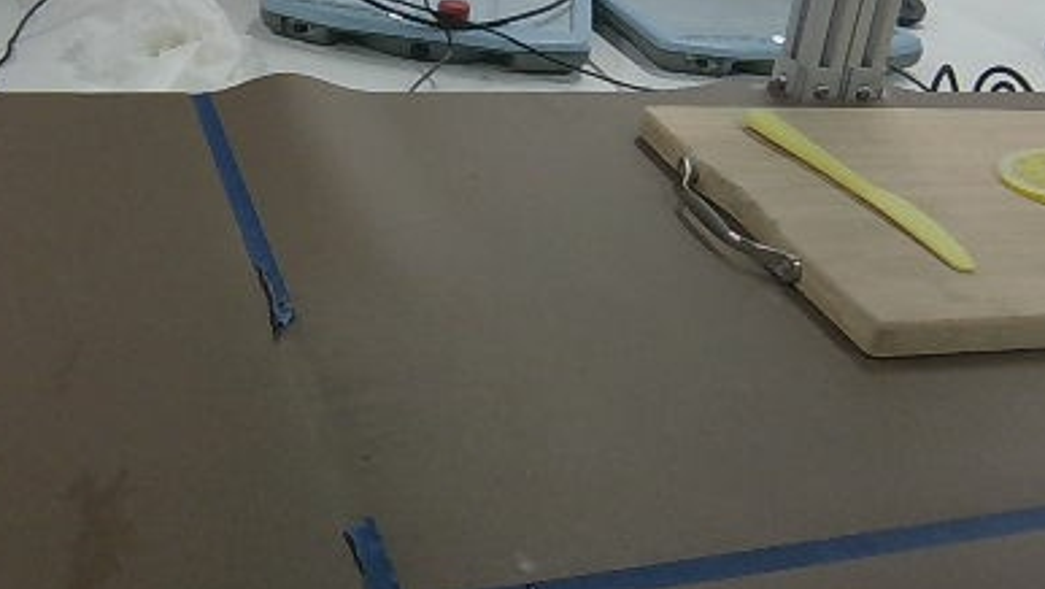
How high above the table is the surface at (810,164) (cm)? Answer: It's 2.0 cm up.
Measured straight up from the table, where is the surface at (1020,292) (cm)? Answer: Its height is 1.8 cm.
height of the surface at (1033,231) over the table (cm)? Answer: It's 1.7 cm up.
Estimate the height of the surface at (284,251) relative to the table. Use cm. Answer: It's 0.0 cm up.
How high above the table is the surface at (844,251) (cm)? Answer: It's 1.7 cm up.
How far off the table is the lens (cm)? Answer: The camera is at 26.0 cm.
